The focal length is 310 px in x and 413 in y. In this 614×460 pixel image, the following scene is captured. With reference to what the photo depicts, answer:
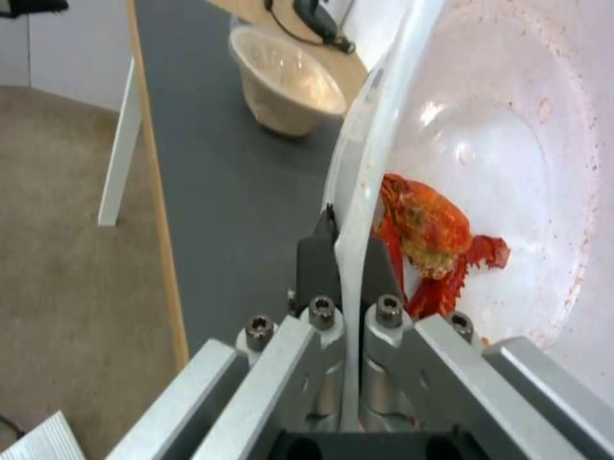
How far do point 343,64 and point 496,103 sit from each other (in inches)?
30.21

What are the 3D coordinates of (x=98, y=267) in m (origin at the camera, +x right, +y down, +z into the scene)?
(-0.688, 0.097, 1.012)

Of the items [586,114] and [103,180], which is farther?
[103,180]

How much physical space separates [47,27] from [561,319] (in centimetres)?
155.1

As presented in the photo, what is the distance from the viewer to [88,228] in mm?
1058

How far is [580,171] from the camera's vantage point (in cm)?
18.5

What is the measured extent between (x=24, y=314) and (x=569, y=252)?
45.97 inches

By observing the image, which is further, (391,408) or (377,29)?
(377,29)

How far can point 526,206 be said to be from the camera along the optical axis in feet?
0.631

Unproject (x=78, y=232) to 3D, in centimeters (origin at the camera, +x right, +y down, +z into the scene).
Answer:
(-77.0, 1.1, 103.4)

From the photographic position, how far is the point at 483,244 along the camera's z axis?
192 millimetres

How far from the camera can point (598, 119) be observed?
17.6cm

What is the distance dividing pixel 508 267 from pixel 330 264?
0.148 m

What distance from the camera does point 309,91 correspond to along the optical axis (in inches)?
22.13

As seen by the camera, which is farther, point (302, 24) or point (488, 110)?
point (302, 24)

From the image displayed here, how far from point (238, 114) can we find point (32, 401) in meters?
0.797

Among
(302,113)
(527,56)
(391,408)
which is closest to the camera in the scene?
(391,408)

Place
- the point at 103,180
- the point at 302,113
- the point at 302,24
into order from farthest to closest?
the point at 103,180, the point at 302,24, the point at 302,113

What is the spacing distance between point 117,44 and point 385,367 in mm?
1510

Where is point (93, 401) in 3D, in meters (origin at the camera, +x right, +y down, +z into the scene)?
(-0.585, 0.357, 0.841)

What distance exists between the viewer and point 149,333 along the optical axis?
1.000 metres

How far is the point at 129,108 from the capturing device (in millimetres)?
831

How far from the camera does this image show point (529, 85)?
173 mm
